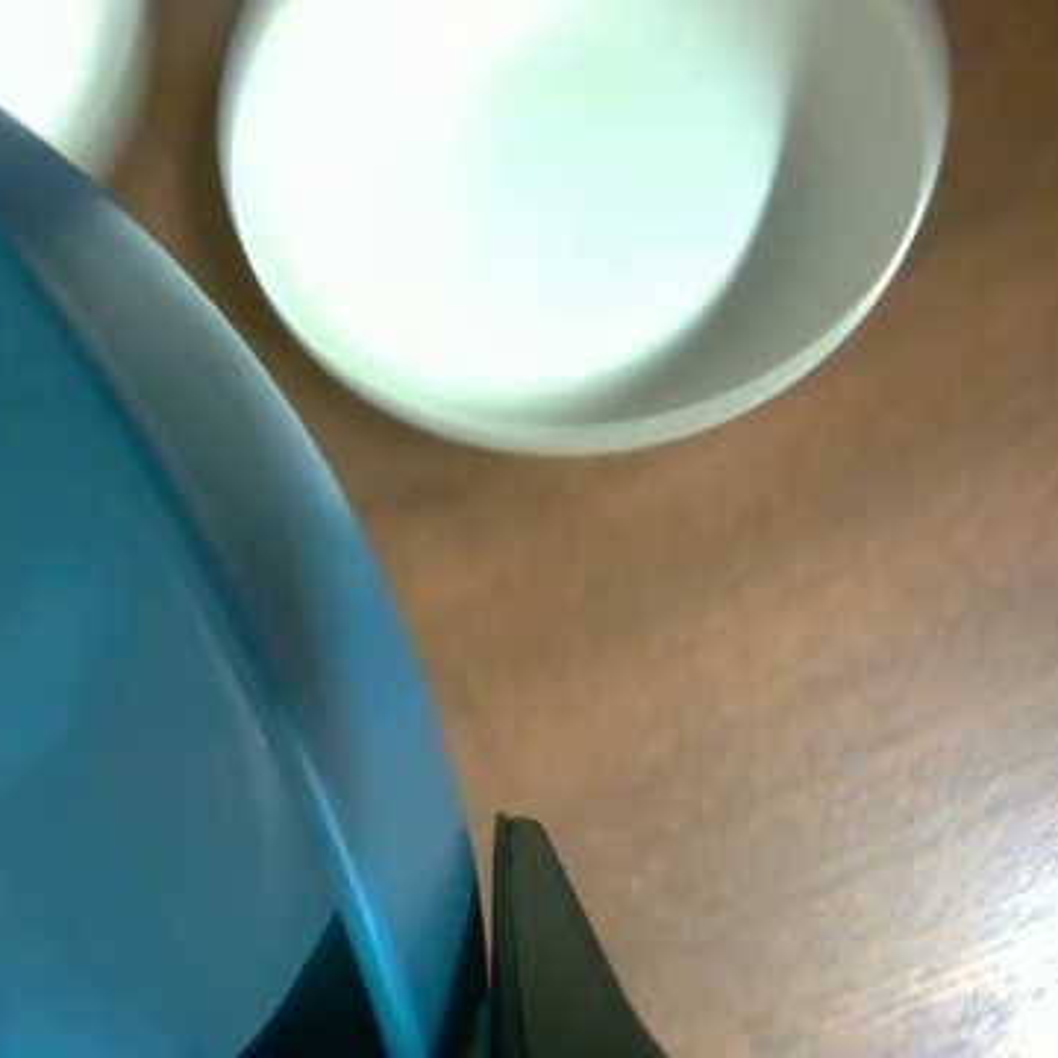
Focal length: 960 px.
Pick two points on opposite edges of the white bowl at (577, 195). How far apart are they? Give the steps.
Actual size ≈ 19.3 cm
Edges: (236, 227), (915, 227)
Size in the image = 915 − 236 = 679 px
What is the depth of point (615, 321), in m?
0.31
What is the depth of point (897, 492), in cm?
28.3
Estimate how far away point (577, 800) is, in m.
0.28
